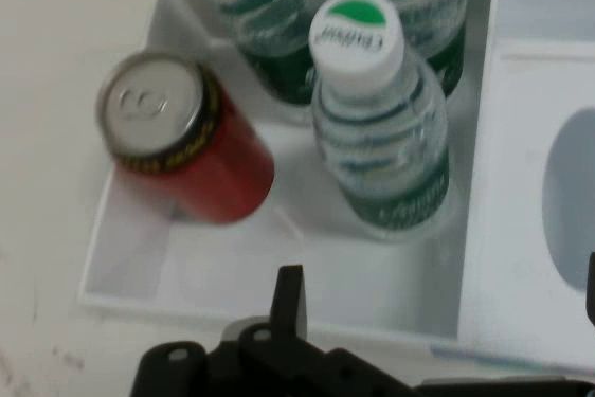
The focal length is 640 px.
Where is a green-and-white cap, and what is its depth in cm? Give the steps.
Pixel: (356, 38)
Edges: (312, 51), (402, 33)
Span in pixels = sqrt((402 - 312)^2 + (51 - 33)^2) = 92 px
Actual span ≈ 3.1 cm
Depth = focal length * actual span / span in pixels = 640 * 3.1 / 92 = 21.6 cm
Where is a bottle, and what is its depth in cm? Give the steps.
Pixel: (379, 114)
Edges: (313, 123), (445, 104)
Span in pixels = sqrt((445 - 313)^2 + (123 - 104)^2) = 133 px
Actual span ≈ 5.6 cm
Depth = focal length * actual span / span in pixels = 640 * 5.6 / 133 = 26.9 cm
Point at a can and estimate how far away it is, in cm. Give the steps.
Pixel: (175, 131)
Edges: (134, 175), (233, 104)
Span in pixels = sqrt((233 - 134)^2 + (175 - 104)^2) = 122 px
Actual span ≈ 6.0 cm
Depth = focal length * actual span / span in pixels = 640 * 6.0 / 122 = 31.5 cm
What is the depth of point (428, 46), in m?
0.31
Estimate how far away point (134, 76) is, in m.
0.32
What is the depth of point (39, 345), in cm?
40.6
